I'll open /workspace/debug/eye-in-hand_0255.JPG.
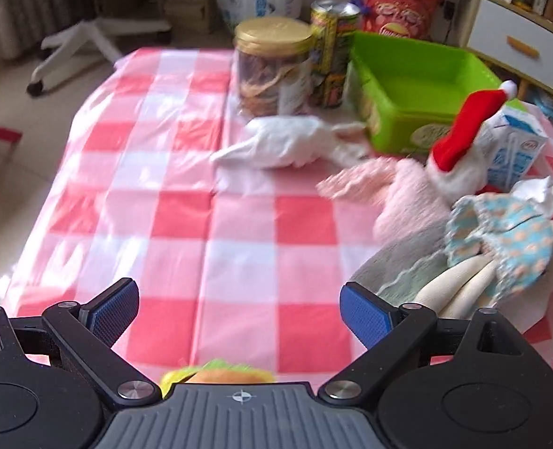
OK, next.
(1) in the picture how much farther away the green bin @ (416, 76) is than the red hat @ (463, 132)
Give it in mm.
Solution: 227mm
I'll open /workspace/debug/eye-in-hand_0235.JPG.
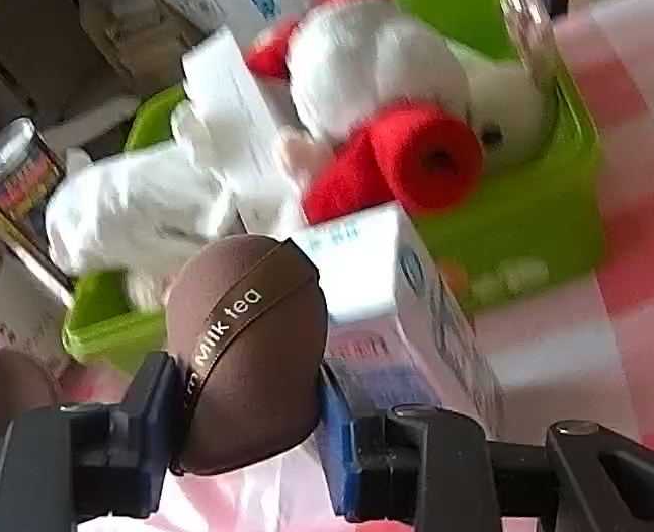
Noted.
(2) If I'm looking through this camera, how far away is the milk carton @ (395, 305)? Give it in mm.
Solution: 197mm
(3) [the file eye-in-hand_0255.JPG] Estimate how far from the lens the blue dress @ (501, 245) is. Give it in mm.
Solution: 190mm
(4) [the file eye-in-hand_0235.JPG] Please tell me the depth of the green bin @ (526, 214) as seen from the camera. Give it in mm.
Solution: 272mm
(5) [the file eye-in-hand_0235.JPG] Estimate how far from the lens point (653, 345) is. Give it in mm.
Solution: 259mm
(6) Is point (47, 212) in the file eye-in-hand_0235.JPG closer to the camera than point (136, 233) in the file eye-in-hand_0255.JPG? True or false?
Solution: False
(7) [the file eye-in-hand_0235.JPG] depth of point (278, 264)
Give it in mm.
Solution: 124mm
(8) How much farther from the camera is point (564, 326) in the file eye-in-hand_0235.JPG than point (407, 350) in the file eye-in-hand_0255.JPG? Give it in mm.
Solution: 207mm
